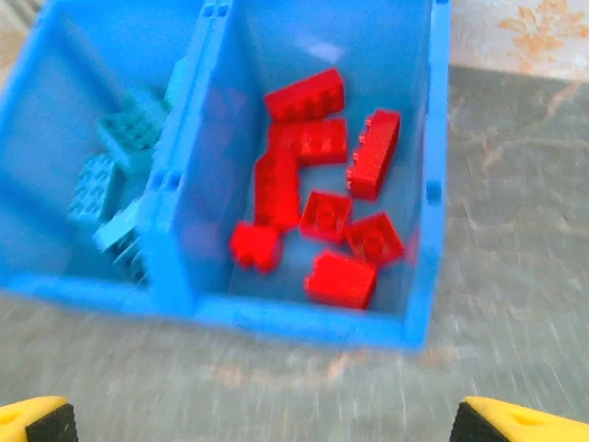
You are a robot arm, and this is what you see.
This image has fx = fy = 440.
> For the red legos near 325,215, what's the left/right correction for the gripper? Use a full sentence.
The left-right offset of the red legos near 325,215 with respect to the end effector is 4.6 centimetres right.
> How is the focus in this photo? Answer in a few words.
Somewhat blurry and soft
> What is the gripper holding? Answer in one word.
Nothing
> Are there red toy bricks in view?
Yes, there are red toy bricks in view.
